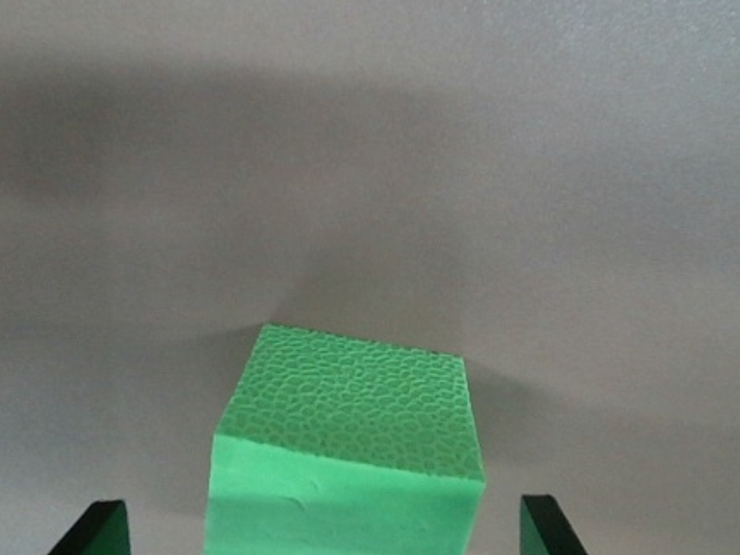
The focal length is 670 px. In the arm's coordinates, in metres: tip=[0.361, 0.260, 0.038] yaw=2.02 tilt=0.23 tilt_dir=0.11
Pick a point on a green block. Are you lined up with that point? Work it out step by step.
Green block: at (345, 514)
Spot straight below the gripper: (325, 509)
Error right in the image ≈ 0.007 m
Error up in the image ≈ 0.011 m
Image right, in the arm's axes = (cos(yaw), sin(yaw)) = (cos(2.02), sin(2.02)) = (-0.434, 0.901)
Image up, in the arm's axes = (-sin(yaw), cos(yaw)) = (-0.901, -0.434)
Move = error right × image right + error up × image up = 0.007 × (-0.434, 0.901) + 0.011 × (-0.901, -0.434) = (-0.013, 0.002) m
Target = tip + move = (0.361, 0.260) + (-0.013, 0.002) = (0.348, 0.262) m
Distance to move = √((-0.013)² + 0.002²) = 0.013 m
Lined up (within 0.02 m)? 0.013 < 0.02, so yes
